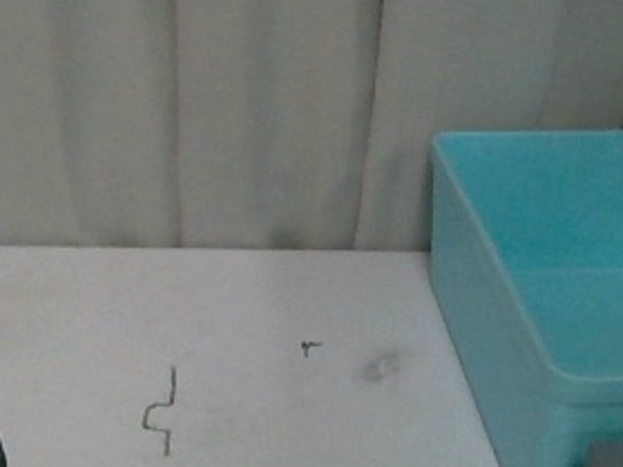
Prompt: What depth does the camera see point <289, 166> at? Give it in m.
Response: roughly 0.578 metres

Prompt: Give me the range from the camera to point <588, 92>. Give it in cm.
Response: roughly 56.5 centimetres

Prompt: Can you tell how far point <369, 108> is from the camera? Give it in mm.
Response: roughly 556 millimetres

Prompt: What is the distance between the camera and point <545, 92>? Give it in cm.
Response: roughly 55.4 centimetres

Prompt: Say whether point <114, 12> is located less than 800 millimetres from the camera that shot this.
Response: yes

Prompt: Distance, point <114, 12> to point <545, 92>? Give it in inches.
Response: roughly 10.4 inches

